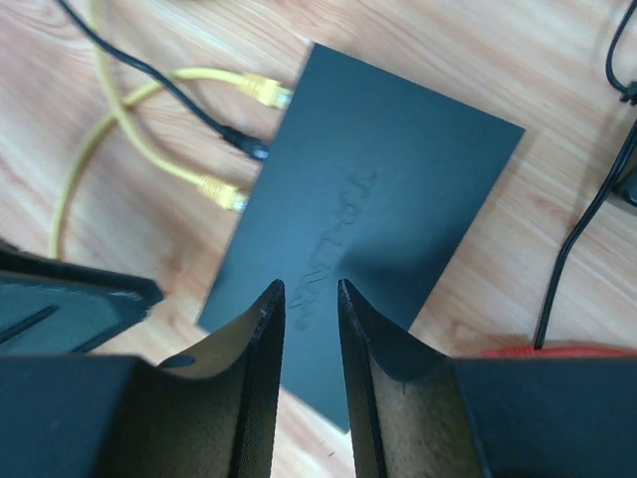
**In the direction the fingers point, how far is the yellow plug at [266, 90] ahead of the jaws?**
About 3.8 in, forward only.

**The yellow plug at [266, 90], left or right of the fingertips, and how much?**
0.9 in left, more or less.

